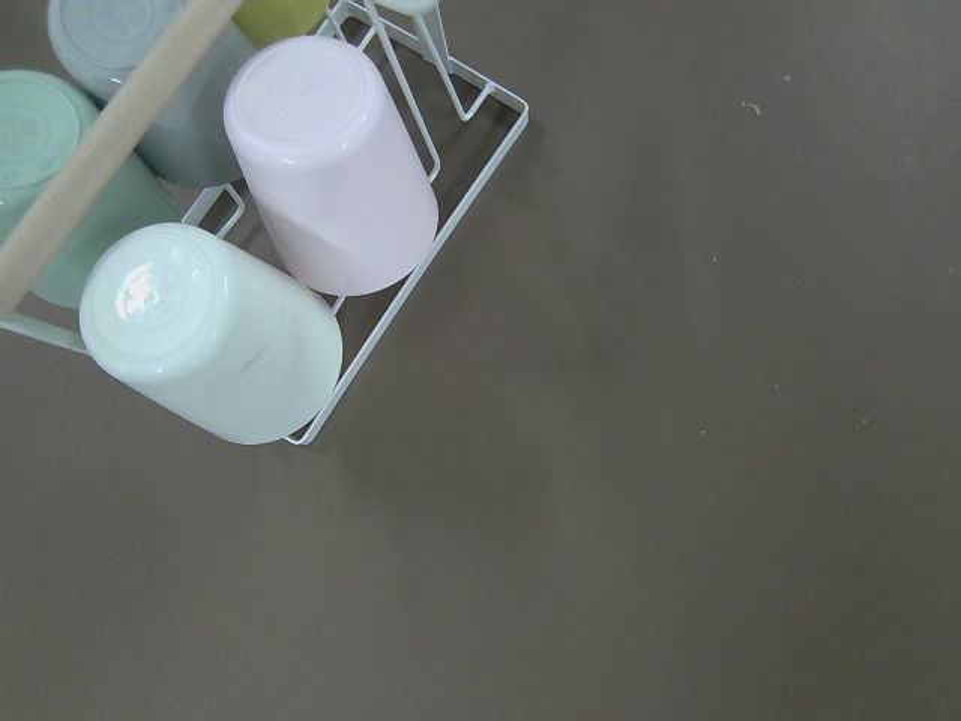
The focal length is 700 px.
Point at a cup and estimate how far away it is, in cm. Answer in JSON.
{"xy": [335, 176], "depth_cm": 24.4}
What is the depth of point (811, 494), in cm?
36.3
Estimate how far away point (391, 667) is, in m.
0.364
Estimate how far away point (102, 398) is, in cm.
39.6
